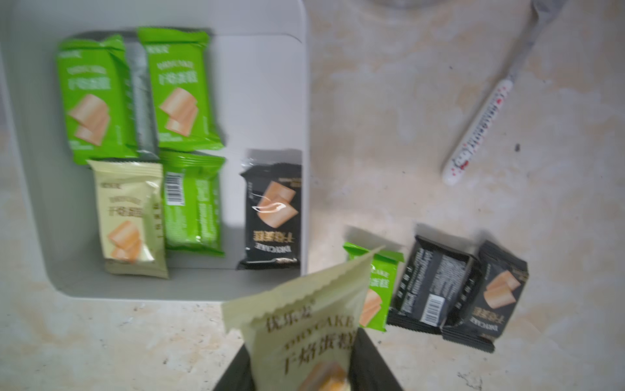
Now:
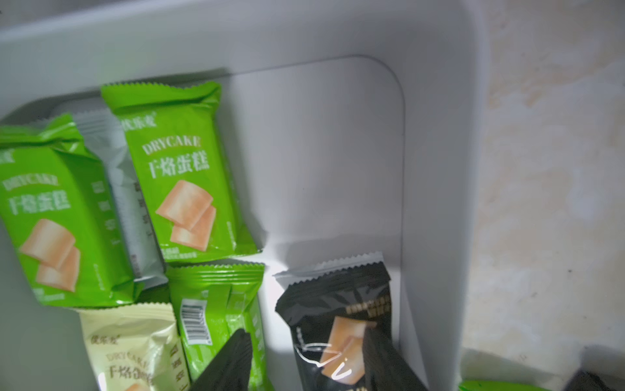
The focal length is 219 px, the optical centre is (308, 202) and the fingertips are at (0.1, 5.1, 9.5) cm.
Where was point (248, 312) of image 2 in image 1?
[211, 182]
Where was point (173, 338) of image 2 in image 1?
[158, 195]
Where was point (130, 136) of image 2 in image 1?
[151, 57]
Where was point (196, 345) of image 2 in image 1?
[172, 206]
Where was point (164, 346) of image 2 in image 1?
[152, 194]
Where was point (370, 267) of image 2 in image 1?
[293, 164]
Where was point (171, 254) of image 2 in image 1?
[164, 137]
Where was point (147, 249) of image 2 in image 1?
[149, 132]
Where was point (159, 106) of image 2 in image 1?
[171, 42]
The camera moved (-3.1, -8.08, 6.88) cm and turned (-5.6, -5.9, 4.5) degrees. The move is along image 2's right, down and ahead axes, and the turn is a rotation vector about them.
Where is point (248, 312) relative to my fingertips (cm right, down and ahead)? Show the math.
Match in image 1: (211, 182)
Lens distortion: small
Without the rotation = (211, 182) rotated by (5.6, 5.9, -4.5) degrees = (234, 168)
Parallax in y = 168 - 312 = -144 px
Pixels from centre = 168 - 202 = -34 px
Depth = (focal length * move down - pixels from centre * move ahead) / parallax = (219 * (-8.08) - (-34) * 6.88) / (-144) = (-1769.52 - (-233.92)) / (-144) = -1535.6 / (-144) = 10.7 cm
Right of the camera: about -2.9 cm
Down from the camera: about 5.0 cm
From the fingertips = (right, down, depth) - fingertips = (-2.9, 5.0, 10.7) - (0.1, 5.1, 9.5) = (-3.0, -0.1, 1.2) cm
Between the fingers? maybe
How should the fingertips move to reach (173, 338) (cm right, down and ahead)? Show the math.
Match in image 1: (158, 195)
Lens distortion: small
Without the rotation = (158, 195) rotated by (5.6, 5.9, -4.5) degrees = (187, 185)
Parallax in y = 185 - 338 = -153 px
Pixels from centre = 185 - 202 = -17 px
Depth = (focal length * move down - pixels from centre * move ahead) / parallax = (219 * (-8.08) - (-17) * 6.88) / (-153) = (-1769.52 - (-116.96)) / (-153) = -1652.56 / (-153) = 10.8 cm
Right of the camera: about -6.7 cm
Down from the camera: about 6.2 cm
From the fingertips = (right, down, depth) - fingertips = (-6.7, 6.2, 10.8) - (0.1, 5.1, 9.5) = (-6.8, 1.1, 1.3) cm
Between the fingers? no
